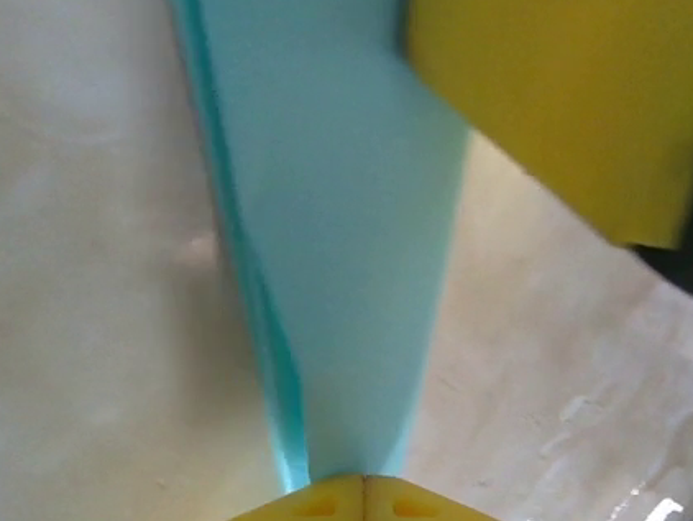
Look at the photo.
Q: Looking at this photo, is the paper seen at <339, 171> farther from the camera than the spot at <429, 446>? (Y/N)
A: N.
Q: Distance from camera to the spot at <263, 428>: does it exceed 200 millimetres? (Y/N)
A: N.
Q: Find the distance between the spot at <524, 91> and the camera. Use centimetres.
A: Approximately 6.3 centimetres.
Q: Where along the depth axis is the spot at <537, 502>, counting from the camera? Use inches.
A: Approximately 6.1 inches.
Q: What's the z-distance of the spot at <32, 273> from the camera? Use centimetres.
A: Approximately 6.1 centimetres.
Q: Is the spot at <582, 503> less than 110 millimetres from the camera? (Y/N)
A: N.
